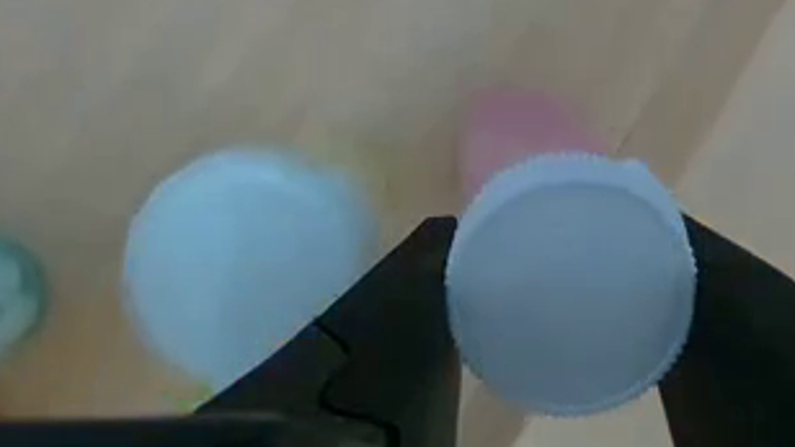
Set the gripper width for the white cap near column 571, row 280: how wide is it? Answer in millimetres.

25 mm.

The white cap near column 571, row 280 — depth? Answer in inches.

3.3 in.

